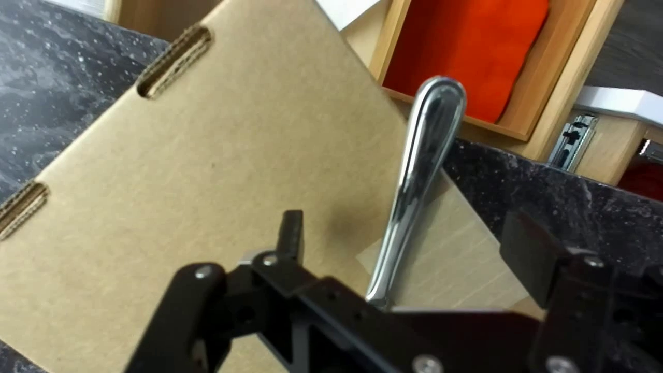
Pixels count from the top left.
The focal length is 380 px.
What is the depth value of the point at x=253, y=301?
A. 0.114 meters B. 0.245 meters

A.

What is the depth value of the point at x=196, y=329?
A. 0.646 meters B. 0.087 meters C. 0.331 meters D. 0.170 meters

B.

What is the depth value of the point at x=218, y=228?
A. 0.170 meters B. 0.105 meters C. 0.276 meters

A.

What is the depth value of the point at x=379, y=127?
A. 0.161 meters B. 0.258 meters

A.

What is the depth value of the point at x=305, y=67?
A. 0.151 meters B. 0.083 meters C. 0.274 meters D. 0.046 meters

A.

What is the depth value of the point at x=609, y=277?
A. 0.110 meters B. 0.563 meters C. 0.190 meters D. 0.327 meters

A.

